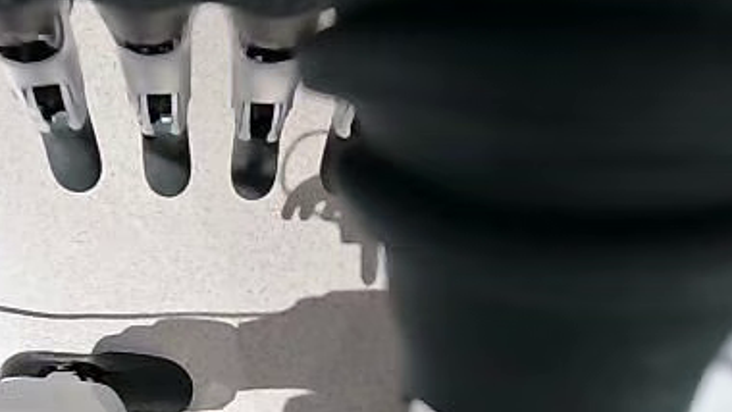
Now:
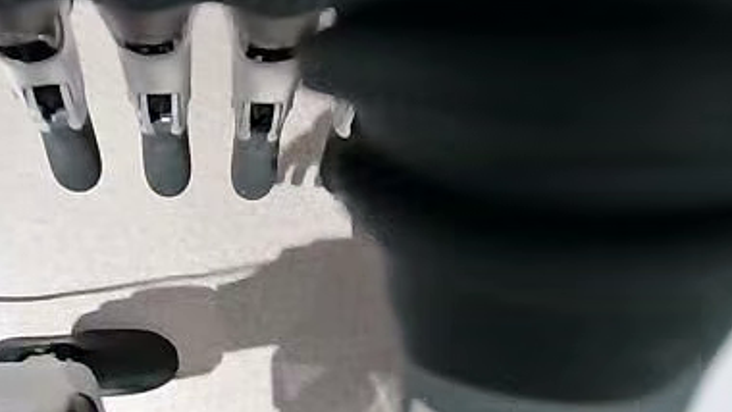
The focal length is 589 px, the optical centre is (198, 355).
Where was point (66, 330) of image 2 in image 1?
[87, 349]
